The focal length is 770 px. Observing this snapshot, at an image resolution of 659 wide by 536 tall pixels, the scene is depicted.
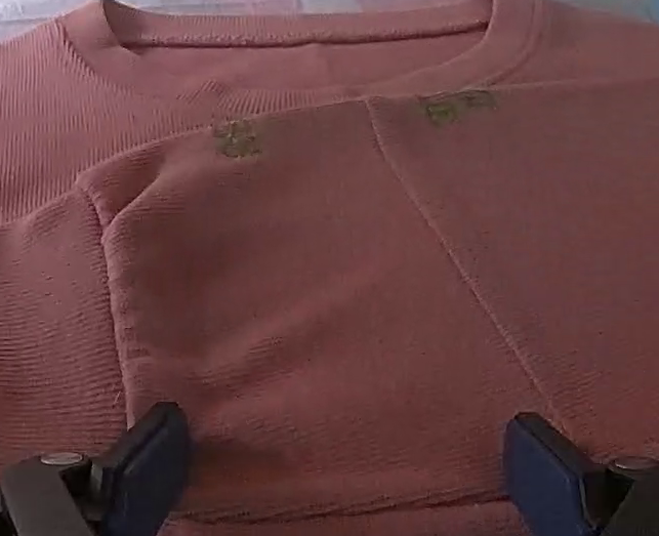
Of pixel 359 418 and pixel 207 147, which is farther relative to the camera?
pixel 207 147

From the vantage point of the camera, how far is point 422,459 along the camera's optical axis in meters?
0.136

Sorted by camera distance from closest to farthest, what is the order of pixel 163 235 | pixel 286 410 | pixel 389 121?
pixel 286 410
pixel 163 235
pixel 389 121

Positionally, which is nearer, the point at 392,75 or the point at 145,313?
the point at 145,313

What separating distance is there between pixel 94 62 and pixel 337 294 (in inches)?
5.17

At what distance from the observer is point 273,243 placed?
18.2 centimetres

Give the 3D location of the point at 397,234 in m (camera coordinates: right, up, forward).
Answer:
(0.017, 0.008, 0.188)

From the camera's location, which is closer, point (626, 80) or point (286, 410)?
point (286, 410)

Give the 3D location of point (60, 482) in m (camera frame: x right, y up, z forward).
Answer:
(-0.036, -0.029, 0.095)

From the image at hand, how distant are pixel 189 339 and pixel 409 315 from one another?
4.9 centimetres

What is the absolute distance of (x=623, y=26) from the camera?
298 mm

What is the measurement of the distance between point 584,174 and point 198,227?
4.40 inches

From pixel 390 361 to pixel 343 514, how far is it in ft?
0.127

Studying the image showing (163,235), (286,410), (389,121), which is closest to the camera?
(286,410)

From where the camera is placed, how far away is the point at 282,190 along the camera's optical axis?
19.5 cm

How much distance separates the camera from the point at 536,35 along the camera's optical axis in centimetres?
28.1

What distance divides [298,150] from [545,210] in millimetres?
69

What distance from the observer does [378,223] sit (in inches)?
7.48

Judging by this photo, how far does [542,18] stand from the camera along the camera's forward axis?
0.293 meters

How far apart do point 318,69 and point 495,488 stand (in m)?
0.163

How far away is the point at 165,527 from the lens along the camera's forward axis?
124 millimetres

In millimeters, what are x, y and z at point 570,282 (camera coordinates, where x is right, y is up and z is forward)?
(59, -4, 180)

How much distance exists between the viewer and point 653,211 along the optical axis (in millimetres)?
204
